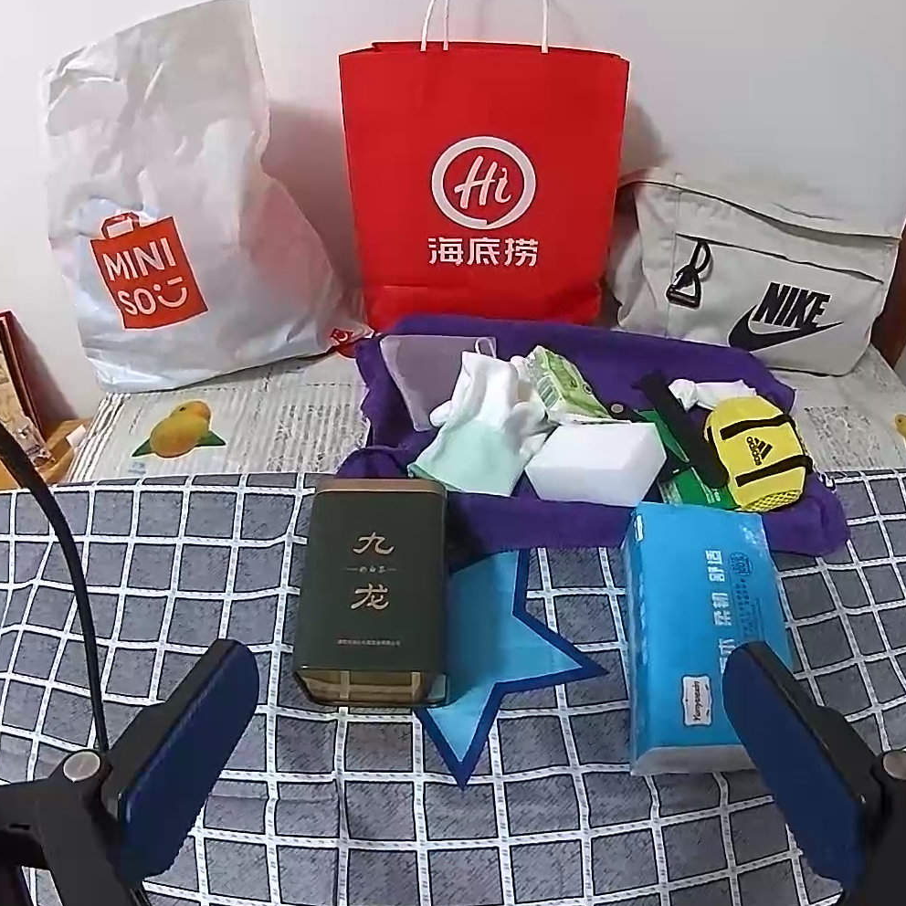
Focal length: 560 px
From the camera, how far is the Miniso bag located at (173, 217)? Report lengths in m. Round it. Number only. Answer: 0.32
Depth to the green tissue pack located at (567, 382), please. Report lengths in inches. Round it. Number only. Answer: 16
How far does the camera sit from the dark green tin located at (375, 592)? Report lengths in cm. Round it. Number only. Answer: 28
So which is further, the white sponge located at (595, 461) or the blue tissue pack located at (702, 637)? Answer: white sponge
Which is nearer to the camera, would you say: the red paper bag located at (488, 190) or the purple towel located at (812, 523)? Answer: purple towel
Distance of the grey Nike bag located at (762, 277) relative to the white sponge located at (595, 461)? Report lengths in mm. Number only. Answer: 284
